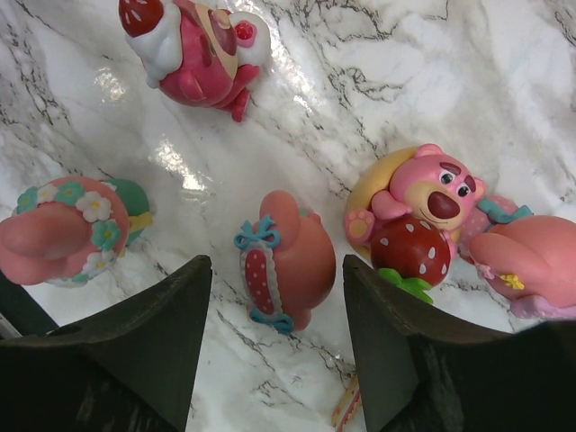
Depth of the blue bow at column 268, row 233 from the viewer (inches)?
5.0
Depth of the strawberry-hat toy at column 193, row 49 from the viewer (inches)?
4.4
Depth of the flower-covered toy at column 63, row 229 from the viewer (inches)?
4.6
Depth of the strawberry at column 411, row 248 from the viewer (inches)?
5.2
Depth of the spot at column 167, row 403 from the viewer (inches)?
3.7
